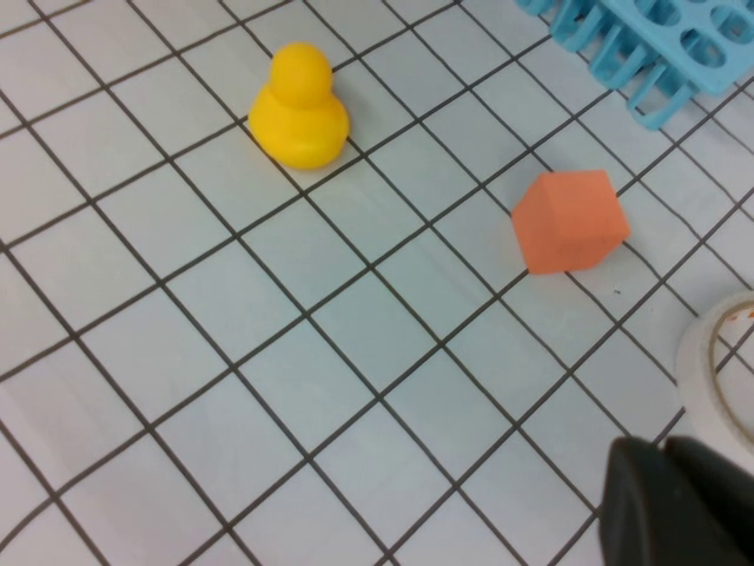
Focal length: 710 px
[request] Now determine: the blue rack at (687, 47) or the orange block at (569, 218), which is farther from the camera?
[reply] blue rack
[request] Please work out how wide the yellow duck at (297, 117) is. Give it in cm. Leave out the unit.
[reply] 4.5
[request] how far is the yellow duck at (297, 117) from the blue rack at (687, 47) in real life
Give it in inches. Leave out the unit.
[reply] 8.8
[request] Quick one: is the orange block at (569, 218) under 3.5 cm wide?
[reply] No
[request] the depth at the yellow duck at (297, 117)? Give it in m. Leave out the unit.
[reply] 0.338
